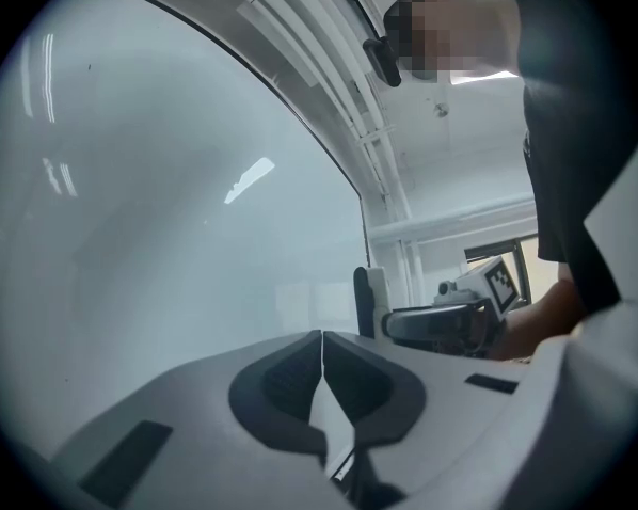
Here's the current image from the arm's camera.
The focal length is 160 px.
the camera and the eraser at [371, 299] less than 65 millimeters apart?
=> no
I'm trying to figure out if the surface at [394, 235] or the surface at [271, 177] is closer to the camera. Which? Reply in plain English.
=> It looks like the surface at [271, 177] is nearer.
Determine the distance from the eraser at [371, 299] to the surface at [394, 235]. Reply in plain English.
=> 1971 millimeters or so.
Depth of the surface at [240, 286] from the viewer? Reply in plain English.
=> Estimated at 164 millimeters.
What distance is the surface at [353, 149] from the camera at? Reply in plain English.
=> Approximately 2220 millimeters.
How far away from the viewer does the surface at [212, 299] sit? Reply in plain English.
=> About 135 millimeters from the camera.
